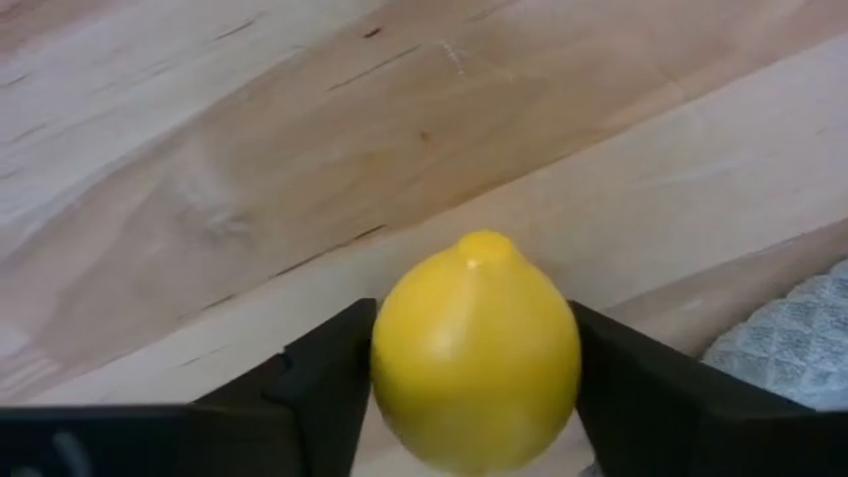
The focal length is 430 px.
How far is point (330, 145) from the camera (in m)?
0.092
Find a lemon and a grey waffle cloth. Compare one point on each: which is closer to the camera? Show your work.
Lemon: pixel (475, 351), depth ~ 7.4 cm
Grey waffle cloth: pixel (782, 351), depth ~ 10.4 cm
Depths: 7.4 < 10.4
Answer: lemon
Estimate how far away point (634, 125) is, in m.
0.091
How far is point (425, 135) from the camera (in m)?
0.091
